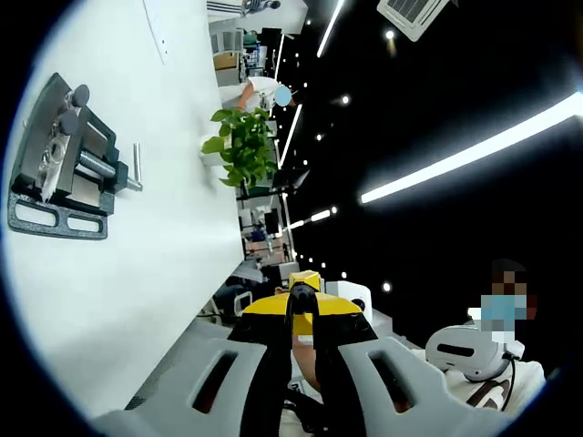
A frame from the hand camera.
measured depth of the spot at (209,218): 71.9 centimetres
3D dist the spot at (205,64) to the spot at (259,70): 555.8 centimetres
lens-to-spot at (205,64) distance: 64.4 centimetres
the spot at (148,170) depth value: 27.0 centimetres
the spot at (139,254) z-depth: 21.4 centimetres
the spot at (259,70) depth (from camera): 472.6 centimetres
